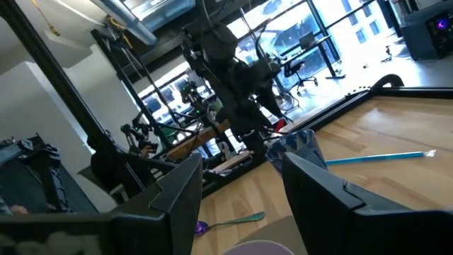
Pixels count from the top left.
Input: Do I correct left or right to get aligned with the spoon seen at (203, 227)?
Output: left
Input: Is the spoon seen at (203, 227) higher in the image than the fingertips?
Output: no
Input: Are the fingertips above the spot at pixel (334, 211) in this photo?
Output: yes
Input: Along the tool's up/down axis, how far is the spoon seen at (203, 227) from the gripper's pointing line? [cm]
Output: 33.1cm down
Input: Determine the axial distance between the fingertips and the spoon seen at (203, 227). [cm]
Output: approximately 29.6cm
